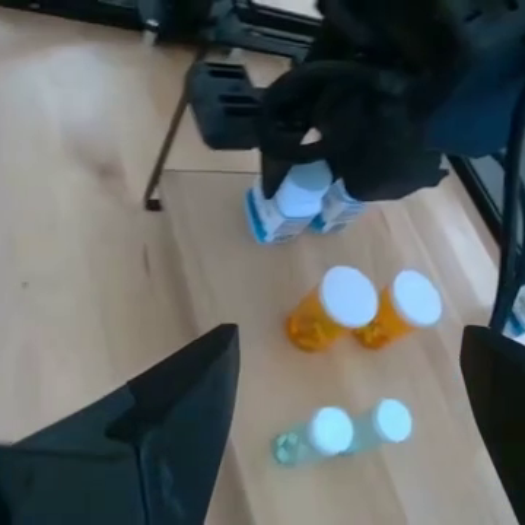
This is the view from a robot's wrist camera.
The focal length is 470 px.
Query: For a 6 centimetres opening, is the round white cap at (330, 425) narrow enough? (Y/N)
Result: Y.
Query: what depth is the round white cap at (330, 425) at
Result: About 27.2 centimetres.
